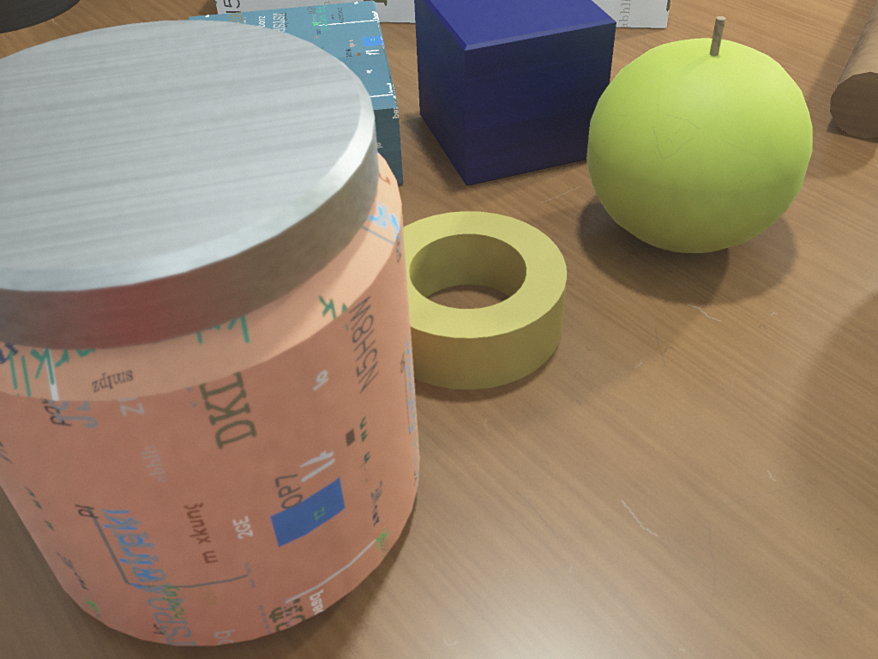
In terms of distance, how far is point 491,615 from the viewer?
0.189m

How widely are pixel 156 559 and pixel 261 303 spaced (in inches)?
2.24

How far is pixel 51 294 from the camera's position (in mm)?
120

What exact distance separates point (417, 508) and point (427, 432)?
23 millimetres

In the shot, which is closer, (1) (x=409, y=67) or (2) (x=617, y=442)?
(2) (x=617, y=442)

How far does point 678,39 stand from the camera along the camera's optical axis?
1.243 feet

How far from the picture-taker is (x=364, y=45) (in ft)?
1.038

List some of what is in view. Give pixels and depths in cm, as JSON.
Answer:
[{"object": "block", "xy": [511, 81], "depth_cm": 28.2}]

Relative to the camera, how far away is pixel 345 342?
146mm

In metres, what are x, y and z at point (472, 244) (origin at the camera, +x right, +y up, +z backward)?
(0.009, 0.024, -0.257)

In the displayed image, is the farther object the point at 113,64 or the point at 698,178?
the point at 698,178

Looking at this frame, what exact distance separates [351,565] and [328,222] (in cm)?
8.0

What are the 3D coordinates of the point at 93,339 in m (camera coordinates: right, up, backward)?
(-0.049, -0.001, -0.125)

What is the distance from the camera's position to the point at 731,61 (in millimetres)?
241

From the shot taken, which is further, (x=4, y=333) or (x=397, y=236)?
(x=397, y=236)

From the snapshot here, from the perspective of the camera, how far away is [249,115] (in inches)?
5.80

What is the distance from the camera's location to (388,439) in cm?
17.4

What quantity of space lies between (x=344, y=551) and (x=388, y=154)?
0.157 meters
